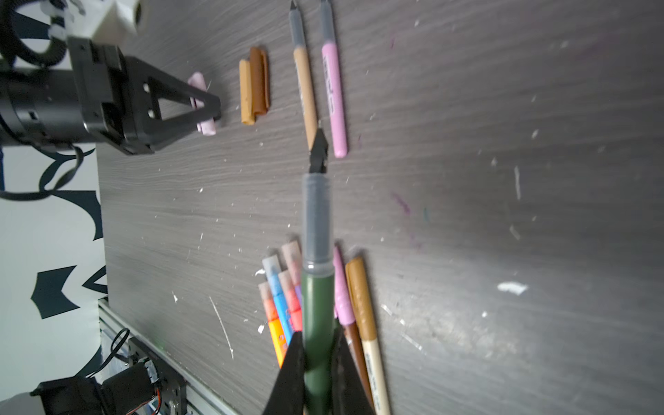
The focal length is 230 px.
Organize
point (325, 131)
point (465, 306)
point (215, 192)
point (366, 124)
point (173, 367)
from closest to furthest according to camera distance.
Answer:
point (465, 306) → point (366, 124) → point (325, 131) → point (215, 192) → point (173, 367)

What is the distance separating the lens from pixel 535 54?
0.123 m

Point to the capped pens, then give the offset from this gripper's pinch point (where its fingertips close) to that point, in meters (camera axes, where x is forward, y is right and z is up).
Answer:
[284, 305], offset (0.126, -0.032, -0.035)

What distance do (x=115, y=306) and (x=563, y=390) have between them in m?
0.720

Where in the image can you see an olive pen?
(315, 305)

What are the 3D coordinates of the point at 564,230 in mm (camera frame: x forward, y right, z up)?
(121, 129, -10)

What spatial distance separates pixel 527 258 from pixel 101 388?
0.546m

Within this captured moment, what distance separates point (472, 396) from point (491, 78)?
0.184 meters

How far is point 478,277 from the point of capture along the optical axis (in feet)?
0.472

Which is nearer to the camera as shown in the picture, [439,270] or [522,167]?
[522,167]

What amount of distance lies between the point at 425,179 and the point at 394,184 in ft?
0.068

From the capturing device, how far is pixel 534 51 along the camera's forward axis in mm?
123

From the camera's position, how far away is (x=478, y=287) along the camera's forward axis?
14.4 cm

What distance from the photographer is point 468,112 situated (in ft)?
0.462

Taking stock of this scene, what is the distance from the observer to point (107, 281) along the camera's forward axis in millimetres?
598

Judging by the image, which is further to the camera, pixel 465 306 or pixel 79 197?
pixel 79 197

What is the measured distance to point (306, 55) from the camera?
194 mm

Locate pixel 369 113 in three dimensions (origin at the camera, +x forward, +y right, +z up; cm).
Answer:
(17.3, 3.8, 6.7)

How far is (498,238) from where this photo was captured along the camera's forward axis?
0.137m
